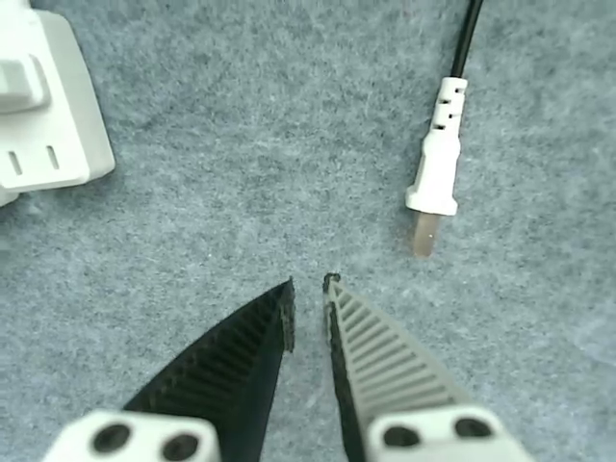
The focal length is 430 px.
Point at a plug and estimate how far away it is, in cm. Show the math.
Position in the image: (430, 194)
Opposite edges: (427, 255), (441, 83)
Span in pixels = √((441 − 427)² + (255 − 83)²) = 173 px
Physical span ≈ 5.1 cm
Depth = focal length × physical span / span in pixels = 430 × 5.1 / 173 = 12.7 cm
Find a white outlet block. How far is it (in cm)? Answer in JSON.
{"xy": [54, 141], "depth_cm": 12.5}
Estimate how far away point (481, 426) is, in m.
0.069
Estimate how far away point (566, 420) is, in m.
0.181
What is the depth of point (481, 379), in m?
0.175
